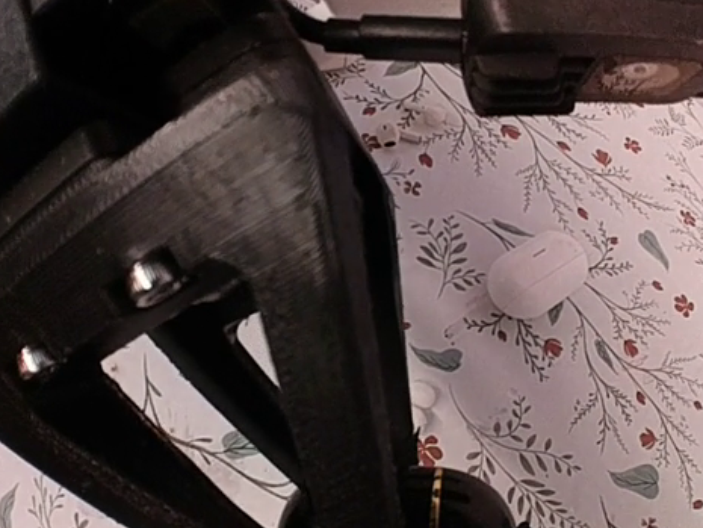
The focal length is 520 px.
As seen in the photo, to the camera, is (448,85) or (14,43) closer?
(14,43)

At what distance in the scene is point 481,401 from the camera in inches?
9.81

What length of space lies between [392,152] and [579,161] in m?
0.14

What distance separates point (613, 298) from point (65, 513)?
32.7 centimetres

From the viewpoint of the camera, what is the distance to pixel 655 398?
0.25m

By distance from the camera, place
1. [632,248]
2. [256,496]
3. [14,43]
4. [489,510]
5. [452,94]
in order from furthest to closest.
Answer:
[452,94] > [632,248] > [256,496] > [489,510] > [14,43]

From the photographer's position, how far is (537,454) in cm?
23.6

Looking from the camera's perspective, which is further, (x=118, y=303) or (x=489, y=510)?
(x=489, y=510)

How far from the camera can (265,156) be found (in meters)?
0.05

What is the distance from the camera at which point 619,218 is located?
320mm

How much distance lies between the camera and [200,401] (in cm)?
23.9

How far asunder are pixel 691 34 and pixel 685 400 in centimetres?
26.8

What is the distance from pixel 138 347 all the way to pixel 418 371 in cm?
14.6

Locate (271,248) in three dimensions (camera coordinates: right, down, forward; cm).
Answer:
(-0.8, -0.1, 4.9)

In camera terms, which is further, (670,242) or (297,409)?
(670,242)

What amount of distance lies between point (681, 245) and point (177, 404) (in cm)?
33.8

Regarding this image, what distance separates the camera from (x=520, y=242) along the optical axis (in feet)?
0.99

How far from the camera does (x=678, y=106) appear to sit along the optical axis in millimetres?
400

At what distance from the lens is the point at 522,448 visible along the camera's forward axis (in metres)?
0.24

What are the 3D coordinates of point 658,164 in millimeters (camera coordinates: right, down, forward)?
(241, -83, 354)

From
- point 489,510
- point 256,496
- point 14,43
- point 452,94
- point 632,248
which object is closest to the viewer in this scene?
point 14,43

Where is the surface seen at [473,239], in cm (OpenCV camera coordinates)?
(7.2, -1.5, 30.0)
